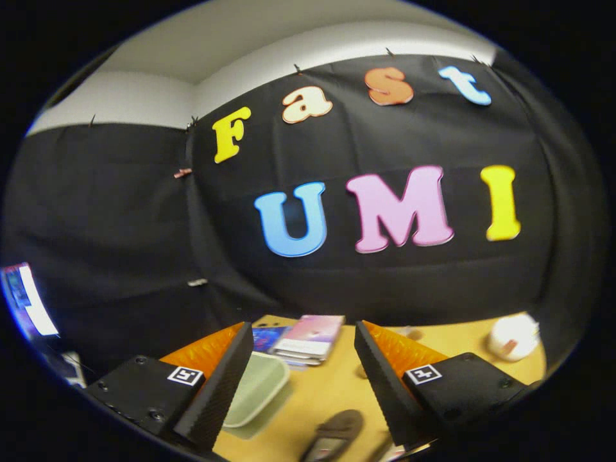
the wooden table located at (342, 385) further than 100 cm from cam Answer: No.
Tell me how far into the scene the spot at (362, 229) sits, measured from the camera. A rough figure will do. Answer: 77 cm.
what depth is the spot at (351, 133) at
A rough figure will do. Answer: 76 cm.
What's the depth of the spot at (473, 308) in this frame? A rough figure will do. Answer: 58 cm.
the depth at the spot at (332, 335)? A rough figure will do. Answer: 55 cm.
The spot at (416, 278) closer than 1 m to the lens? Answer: Yes.
